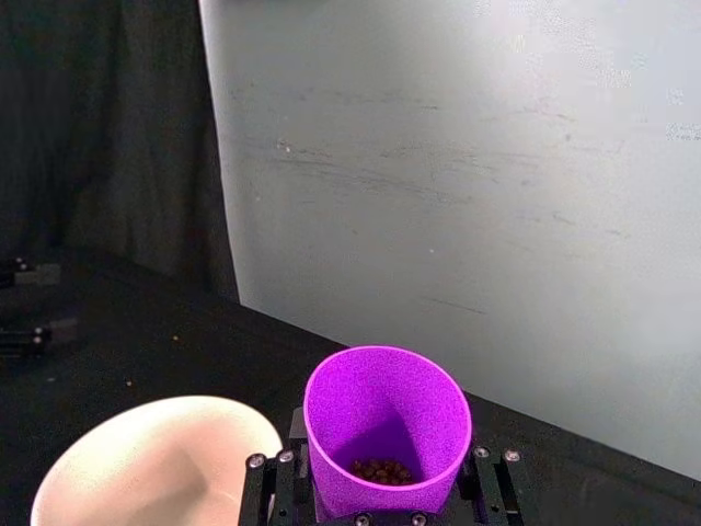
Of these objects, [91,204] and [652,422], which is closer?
[652,422]

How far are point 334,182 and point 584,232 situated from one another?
0.435 m

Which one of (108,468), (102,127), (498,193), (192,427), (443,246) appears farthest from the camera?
(102,127)

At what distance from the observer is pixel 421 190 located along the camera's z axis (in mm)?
736

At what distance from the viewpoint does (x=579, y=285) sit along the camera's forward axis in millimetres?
646

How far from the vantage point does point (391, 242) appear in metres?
0.797

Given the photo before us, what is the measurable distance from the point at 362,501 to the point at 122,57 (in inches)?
36.01

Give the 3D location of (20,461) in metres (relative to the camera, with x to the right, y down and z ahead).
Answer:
(-0.270, 0.163, 0.351)

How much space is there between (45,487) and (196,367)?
0.785 feet

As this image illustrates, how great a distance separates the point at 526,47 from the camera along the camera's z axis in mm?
596

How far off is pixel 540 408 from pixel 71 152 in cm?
96.9

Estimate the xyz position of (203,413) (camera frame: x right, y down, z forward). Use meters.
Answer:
(-0.105, 0.108, 0.309)

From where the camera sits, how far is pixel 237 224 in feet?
3.279

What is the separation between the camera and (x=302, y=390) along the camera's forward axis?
0.445 metres

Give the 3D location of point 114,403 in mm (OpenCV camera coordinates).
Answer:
(-228, 136, 416)

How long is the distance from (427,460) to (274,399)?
298 millimetres

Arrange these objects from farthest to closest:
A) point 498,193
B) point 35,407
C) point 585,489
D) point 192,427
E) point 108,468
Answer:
point 498,193 > point 35,407 > point 585,489 > point 192,427 > point 108,468

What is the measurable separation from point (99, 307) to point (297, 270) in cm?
42.3

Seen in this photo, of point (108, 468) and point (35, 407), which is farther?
point (35, 407)

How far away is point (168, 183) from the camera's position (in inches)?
34.67

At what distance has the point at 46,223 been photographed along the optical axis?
809 mm

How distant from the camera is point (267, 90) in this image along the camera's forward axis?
0.850 meters

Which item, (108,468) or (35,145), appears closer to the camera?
(108,468)
